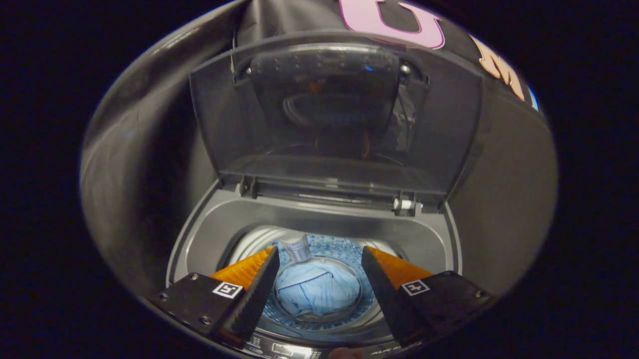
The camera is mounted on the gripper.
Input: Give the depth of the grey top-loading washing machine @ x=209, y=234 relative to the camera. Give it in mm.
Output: About 214 mm
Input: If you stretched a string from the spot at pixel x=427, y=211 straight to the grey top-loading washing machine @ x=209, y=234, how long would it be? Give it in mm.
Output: About 356 mm
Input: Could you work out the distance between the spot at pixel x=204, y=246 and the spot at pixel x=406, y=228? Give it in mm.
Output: About 322 mm
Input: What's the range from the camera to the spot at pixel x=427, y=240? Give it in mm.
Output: About 194 mm
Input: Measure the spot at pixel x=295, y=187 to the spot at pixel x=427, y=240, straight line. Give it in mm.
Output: About 223 mm
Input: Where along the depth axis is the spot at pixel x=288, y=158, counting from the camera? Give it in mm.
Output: About 222 mm
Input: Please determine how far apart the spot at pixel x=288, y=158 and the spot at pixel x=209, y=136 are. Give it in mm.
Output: About 138 mm
